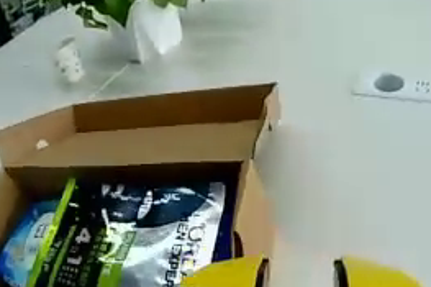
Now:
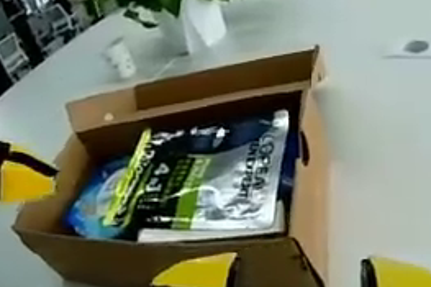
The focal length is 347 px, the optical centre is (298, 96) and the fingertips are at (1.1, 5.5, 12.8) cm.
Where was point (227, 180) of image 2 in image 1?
[151, 263]
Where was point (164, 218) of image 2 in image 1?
out of view
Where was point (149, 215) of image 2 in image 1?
out of view
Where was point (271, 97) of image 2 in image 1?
[208, 164]
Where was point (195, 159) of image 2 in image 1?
[119, 231]
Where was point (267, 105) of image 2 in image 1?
[203, 174]
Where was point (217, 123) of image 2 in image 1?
[145, 188]
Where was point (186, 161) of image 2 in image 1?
[108, 231]
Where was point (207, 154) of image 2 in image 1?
[131, 227]
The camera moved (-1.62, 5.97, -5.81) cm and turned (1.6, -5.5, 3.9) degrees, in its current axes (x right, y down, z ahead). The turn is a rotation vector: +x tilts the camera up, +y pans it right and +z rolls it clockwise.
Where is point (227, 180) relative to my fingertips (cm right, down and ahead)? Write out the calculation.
In image 1: (151, 263)
Lens distortion: too large to triangulate
Estimated depth ≈ 25.6 cm
Right of the camera ≈ -5.5 cm
Down from the camera ≈ 6.4 cm
From the fingertips = (right, down, depth) - fingertips = (-5.5, 6.4, 25.6) - (1.1, 5.5, 12.8) = (-6.6, 0.9, 12.8) cm
Would the fingertips close on that exact spot? no
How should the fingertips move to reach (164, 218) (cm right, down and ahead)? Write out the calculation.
In image 1: out of view, so can't triangulate
Estimated depth ≈ 24.0 cm
Right of the camera ≈ -10.3 cm
Down from the camera ≈ 9.3 cm
From the fingertips = (right, down, depth) - fingertips = (-10.3, 9.3, 24.0) - (1.1, 5.5, 12.8) = (-11.4, 3.8, 11.2) cm
Would the fingertips close on that exact spot? no
